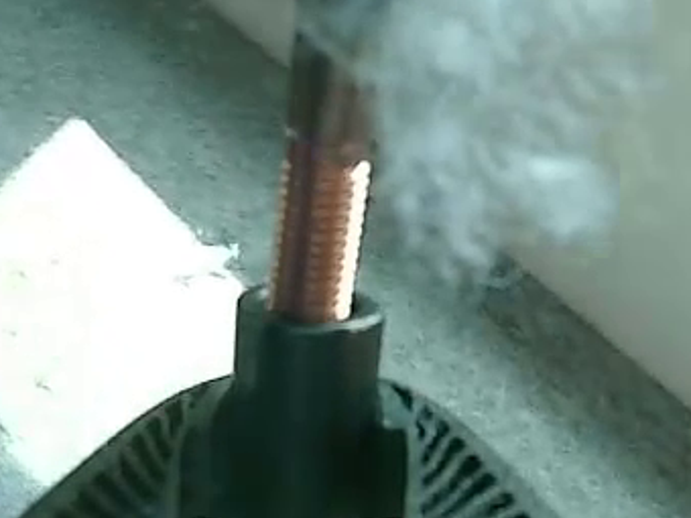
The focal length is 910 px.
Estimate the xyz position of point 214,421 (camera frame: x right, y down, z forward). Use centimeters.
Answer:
(-1.6, 2.0, 11.5)

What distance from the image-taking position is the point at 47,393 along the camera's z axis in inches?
12.47

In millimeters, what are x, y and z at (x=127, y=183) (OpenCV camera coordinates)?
(-106, -36, 442)

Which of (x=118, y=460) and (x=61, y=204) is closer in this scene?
(x=118, y=460)

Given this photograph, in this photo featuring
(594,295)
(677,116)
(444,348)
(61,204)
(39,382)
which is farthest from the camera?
(594,295)

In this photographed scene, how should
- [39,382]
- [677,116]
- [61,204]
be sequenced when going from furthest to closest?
[677,116] > [61,204] > [39,382]

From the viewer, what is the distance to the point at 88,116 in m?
0.478

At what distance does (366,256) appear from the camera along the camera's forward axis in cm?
48.4

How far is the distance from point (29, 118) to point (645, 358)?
1.162 feet

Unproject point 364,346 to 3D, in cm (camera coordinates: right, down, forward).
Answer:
(0.2, 1.1, 11.1)

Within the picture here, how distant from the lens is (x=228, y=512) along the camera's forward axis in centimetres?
11.6

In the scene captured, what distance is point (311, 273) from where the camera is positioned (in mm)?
108

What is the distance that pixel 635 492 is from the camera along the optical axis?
419 mm

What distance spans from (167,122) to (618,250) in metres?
0.264

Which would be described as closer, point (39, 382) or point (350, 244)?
point (350, 244)

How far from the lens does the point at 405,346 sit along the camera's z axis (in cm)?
43.3

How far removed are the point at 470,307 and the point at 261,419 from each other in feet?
1.269

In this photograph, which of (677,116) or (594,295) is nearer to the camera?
(677,116)

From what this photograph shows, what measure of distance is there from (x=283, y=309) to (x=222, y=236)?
33.5cm

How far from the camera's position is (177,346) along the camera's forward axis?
1.194 feet

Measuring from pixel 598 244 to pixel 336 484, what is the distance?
43.7cm

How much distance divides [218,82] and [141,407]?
0.301 m

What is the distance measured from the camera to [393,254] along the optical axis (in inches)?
19.63
